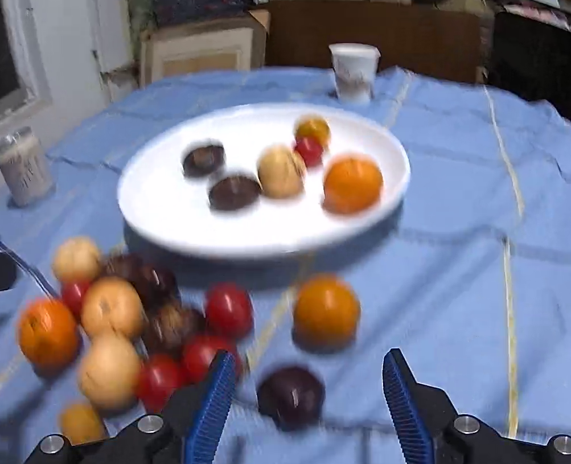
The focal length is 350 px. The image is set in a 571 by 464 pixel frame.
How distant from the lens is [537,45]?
0.84m

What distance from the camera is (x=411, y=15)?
1.05m

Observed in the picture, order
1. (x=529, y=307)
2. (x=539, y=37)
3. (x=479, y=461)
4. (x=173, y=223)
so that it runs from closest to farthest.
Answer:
1. (x=479, y=461)
2. (x=529, y=307)
3. (x=173, y=223)
4. (x=539, y=37)

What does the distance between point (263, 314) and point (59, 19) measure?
1567 mm

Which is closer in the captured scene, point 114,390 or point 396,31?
point 114,390

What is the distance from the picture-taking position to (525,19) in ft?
2.67

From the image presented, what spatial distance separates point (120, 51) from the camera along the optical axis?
1393 millimetres

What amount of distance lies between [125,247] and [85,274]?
0.05 m

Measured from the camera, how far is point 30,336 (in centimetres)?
16.8

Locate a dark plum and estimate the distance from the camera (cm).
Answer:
[290,393], 14.8 cm

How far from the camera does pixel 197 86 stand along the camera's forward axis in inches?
25.59

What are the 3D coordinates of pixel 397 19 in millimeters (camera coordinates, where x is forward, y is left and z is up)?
(1080, -392, 799)

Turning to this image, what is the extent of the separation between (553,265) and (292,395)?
0.23 meters

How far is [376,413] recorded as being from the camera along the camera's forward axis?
0.515 feet

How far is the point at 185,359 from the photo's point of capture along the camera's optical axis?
6.54 inches

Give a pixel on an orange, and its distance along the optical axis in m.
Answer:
[326,312], 0.178 m

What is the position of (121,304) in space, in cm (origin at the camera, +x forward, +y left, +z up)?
(19.4, 10.0, -4.2)

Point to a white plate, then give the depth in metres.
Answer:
(171, 216), 0.290 metres

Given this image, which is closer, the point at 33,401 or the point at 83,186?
the point at 33,401

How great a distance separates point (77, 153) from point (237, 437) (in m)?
0.48
